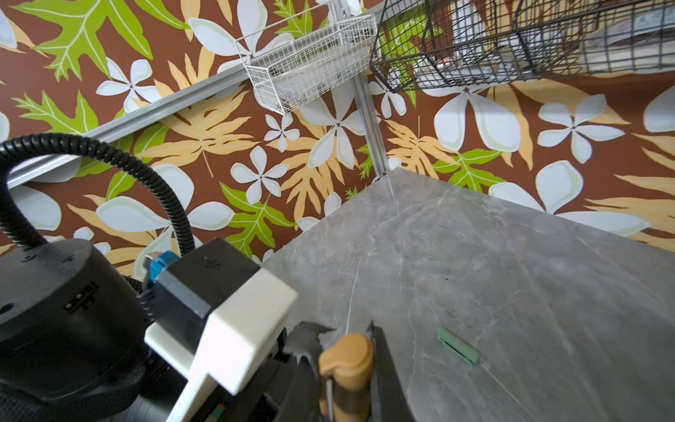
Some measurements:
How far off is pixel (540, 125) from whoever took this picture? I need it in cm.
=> I'd estimate 38.6 cm.
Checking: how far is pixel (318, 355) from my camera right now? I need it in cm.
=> It's 8.1 cm away.
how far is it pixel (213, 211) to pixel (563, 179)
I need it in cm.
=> roughly 73.5 cm
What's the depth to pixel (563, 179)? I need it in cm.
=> Roughly 39.8 cm from the viewpoint.
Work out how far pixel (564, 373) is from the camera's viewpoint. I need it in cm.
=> I'd say 27.5 cm.
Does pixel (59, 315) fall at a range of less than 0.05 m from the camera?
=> no
